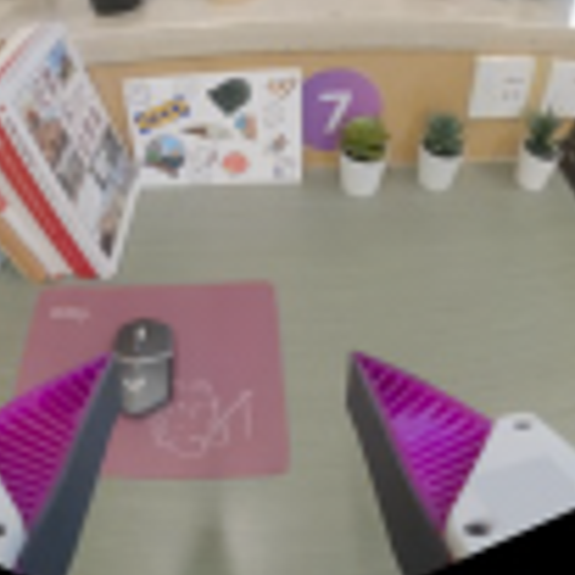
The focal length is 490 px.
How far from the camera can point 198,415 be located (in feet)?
1.413

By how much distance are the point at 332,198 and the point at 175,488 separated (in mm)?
388

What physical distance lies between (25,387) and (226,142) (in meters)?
0.372

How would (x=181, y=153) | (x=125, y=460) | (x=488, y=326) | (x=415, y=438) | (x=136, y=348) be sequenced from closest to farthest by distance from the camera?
(x=415, y=438)
(x=125, y=460)
(x=136, y=348)
(x=488, y=326)
(x=181, y=153)

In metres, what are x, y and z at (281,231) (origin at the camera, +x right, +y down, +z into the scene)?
(-0.006, -0.065, 0.572)

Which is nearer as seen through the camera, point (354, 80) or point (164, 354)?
point (164, 354)

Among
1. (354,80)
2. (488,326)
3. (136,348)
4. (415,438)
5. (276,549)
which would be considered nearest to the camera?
(415,438)

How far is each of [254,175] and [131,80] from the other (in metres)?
0.198

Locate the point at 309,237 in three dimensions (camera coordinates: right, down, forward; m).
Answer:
(0.026, -0.057, 0.566)

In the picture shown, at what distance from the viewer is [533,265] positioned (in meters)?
0.534

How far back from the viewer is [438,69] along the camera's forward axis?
1.748 ft

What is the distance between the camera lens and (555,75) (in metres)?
0.541

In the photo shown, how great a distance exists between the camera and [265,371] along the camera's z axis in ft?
1.513

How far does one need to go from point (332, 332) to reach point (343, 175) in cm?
21.2

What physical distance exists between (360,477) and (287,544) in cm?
8.4

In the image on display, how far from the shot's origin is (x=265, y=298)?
0.512 metres

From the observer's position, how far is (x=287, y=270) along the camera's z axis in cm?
53.7

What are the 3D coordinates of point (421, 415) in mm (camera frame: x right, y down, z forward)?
(36, 36, 126)

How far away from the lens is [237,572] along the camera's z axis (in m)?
0.346

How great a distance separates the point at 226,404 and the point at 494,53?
0.501m

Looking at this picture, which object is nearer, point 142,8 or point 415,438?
point 415,438

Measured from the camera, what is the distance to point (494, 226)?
0.574 meters

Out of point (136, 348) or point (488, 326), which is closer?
point (136, 348)
